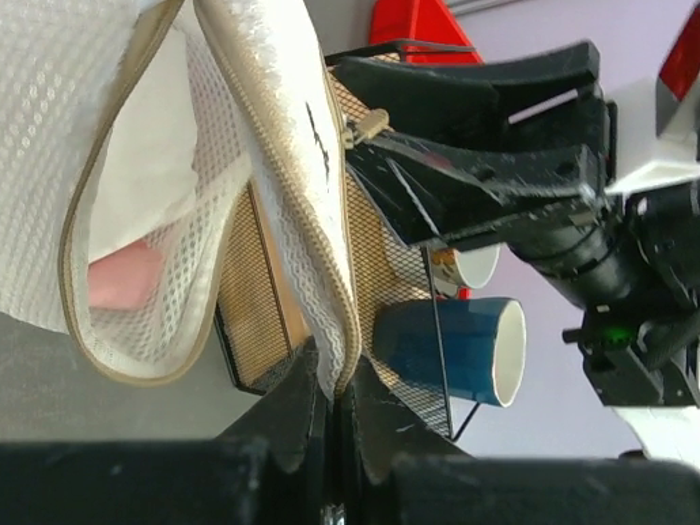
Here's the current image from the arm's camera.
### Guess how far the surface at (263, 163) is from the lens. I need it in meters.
Looks like 0.108 meters.

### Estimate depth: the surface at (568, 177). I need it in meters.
About 0.219 meters from the camera.

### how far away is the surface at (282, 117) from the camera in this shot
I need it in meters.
I'd estimate 0.107 meters.

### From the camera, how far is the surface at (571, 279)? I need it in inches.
The depth is 11.8 inches.

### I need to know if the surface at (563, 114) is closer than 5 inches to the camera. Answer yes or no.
no

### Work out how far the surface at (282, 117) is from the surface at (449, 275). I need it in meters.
Estimated: 0.349 meters.

